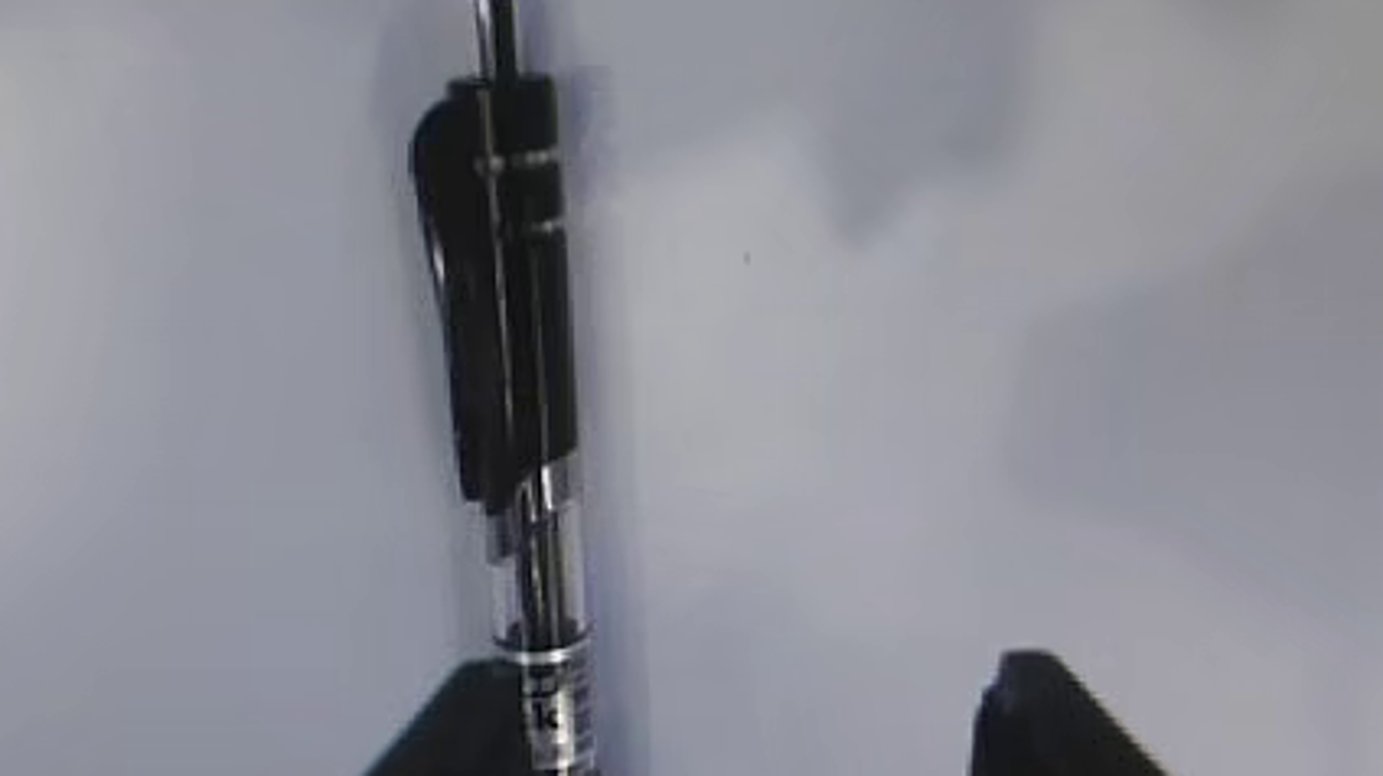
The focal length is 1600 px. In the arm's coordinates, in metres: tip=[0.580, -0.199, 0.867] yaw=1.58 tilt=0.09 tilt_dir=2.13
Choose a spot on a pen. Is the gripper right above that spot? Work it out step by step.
Pen: pixel (530, 435)
Where the gripper would land: (686, 358)
Gap right in the image ≈ -0.018 m
Gap up in the image ≈ -0.005 m
Image right, in the arm's axes = (cos(yaw), sin(yaw)) = (cos(1.58), sin(1.58)) = (-0.009, 1.000)
Image up, in the arm's axes = (-sin(yaw), cos(yaw)) = (-1.000, -0.009)
Move = gap right × image right + gap up × image up = -0.018 × (-0.009, 1.000) + (-0.005) × (-1.000, -0.009) = (0.005, -0.018) m
New position = tip + move = (0.580, -0.199) + (0.005, -0.018) = (0.585, -0.217) m
Length of the move = √(0.005² + (-0.018)²) = 0.019 m
Lined up (within 0.02 m)? 0.019 < 0.02, so yes
